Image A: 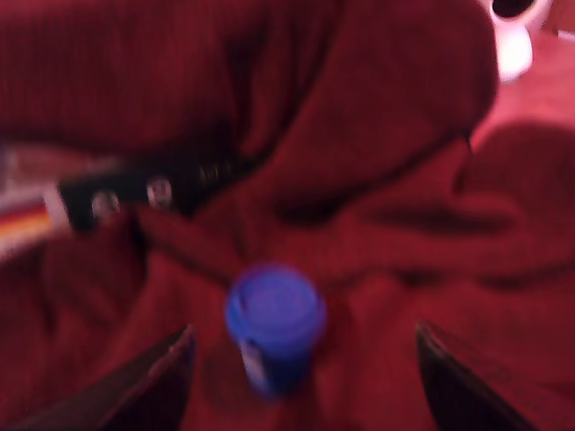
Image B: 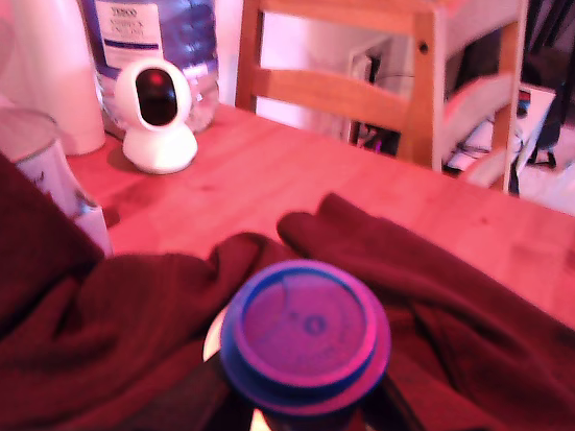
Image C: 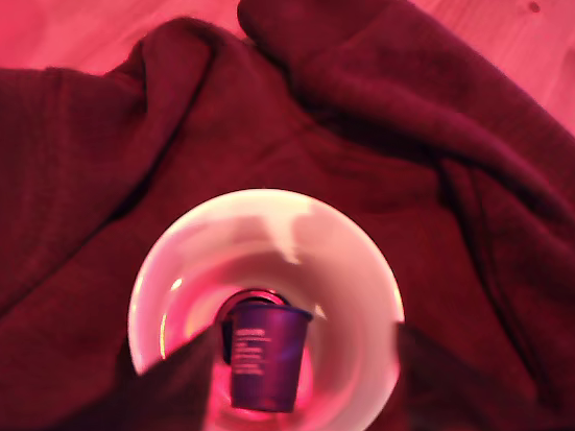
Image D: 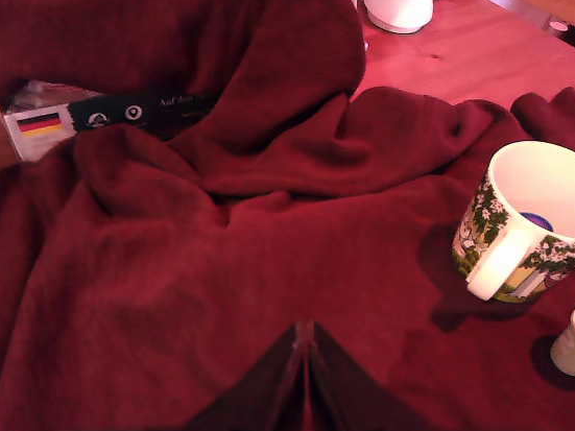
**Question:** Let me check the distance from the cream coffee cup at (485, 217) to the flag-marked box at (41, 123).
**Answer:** 30.1 centimetres

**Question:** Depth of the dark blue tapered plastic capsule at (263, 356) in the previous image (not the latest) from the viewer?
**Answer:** 17.0 centimetres

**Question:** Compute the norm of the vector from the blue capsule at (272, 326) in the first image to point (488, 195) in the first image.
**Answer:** 15.5 centimetres

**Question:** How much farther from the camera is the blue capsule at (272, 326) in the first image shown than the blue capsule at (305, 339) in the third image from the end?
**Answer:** 7.1 centimetres

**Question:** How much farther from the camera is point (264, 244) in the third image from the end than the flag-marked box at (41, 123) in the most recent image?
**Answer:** 7.5 centimetres

